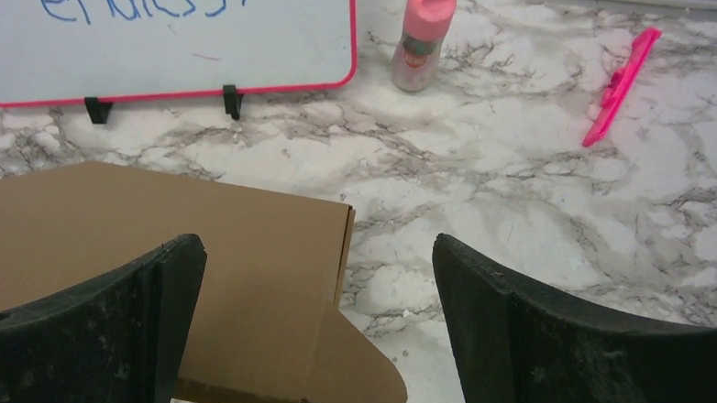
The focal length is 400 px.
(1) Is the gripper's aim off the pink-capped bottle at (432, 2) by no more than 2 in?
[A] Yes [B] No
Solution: [B]
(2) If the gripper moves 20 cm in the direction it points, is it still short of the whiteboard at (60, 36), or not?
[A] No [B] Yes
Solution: [B]
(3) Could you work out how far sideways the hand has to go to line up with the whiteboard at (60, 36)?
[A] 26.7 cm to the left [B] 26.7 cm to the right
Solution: [A]
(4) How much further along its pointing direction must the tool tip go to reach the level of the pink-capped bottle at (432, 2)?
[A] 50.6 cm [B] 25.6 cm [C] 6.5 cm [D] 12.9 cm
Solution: [B]
